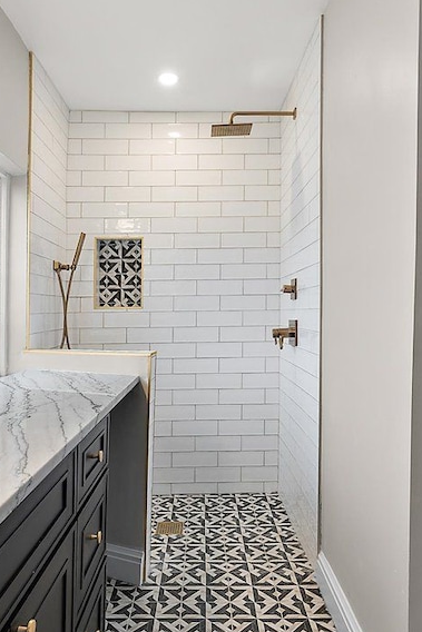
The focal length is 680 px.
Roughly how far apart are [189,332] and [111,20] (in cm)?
209

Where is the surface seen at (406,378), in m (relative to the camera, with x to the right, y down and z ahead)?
(0.53, 0.17, 1.88)

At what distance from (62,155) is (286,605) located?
2.99 metres

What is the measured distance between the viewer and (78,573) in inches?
72.6

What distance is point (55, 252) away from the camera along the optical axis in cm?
425

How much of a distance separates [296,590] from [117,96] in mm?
3024

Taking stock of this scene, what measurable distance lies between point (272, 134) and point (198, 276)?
1.07m

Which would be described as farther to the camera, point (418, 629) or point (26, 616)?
point (418, 629)

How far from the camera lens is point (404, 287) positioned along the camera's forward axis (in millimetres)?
1913

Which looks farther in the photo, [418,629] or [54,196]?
[54,196]

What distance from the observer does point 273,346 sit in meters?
4.57

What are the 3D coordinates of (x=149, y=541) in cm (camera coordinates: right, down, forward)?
(-31, 115, 348)

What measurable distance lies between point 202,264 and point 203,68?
131 centimetres

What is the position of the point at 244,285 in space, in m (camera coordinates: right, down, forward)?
(0.22, -0.21, 4.59)

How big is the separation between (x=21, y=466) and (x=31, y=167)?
2593 millimetres

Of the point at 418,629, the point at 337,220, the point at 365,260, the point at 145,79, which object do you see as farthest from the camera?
the point at 145,79

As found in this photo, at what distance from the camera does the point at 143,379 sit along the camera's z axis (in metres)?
3.07

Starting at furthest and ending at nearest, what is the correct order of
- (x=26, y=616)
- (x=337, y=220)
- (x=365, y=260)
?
(x=337, y=220)
(x=365, y=260)
(x=26, y=616)

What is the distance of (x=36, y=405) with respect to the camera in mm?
2164

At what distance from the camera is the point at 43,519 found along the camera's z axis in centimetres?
145

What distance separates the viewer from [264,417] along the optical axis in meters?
4.57

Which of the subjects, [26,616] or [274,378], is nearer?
[26,616]

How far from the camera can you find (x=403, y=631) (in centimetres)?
188
